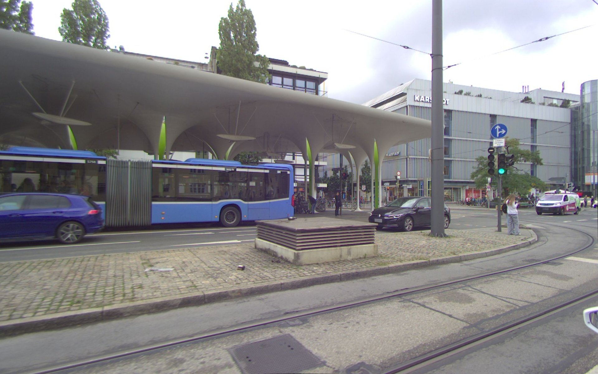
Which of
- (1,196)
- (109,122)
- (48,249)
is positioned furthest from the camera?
(109,122)

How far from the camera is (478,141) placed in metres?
62.0

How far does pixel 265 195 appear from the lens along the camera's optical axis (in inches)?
606

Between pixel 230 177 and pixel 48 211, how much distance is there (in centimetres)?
890

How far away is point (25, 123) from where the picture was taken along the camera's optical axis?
23.9 meters

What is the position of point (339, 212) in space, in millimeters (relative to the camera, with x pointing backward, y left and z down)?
(-23185, -2860, 1676)

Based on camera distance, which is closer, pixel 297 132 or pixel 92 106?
pixel 92 106

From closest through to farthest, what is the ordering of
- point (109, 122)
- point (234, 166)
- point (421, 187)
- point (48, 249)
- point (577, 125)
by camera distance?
point (48, 249) → point (234, 166) → point (109, 122) → point (421, 187) → point (577, 125)

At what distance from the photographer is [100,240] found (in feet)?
29.0

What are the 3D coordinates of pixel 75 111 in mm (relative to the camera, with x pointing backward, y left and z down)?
(-19865, 14633, -4849)

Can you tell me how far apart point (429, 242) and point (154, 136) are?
1642 cm

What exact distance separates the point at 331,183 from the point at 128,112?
191 ft

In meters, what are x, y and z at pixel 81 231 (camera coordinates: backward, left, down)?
(-8.92, 6.40, 1.19)

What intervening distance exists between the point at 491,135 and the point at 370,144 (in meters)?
12.4

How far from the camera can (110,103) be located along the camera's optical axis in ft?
56.3

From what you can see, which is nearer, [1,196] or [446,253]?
[446,253]

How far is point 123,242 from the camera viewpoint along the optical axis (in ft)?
27.5

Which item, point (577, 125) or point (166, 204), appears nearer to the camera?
point (166, 204)

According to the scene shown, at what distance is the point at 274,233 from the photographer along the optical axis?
6417mm

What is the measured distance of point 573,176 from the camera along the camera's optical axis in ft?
233

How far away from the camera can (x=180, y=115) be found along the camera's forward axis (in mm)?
17976

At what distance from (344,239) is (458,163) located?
61438 mm

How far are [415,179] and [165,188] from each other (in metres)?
51.5
